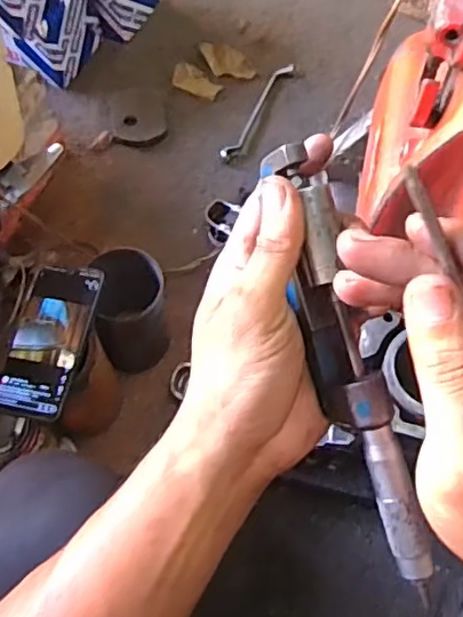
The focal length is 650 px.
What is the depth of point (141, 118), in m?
1.05
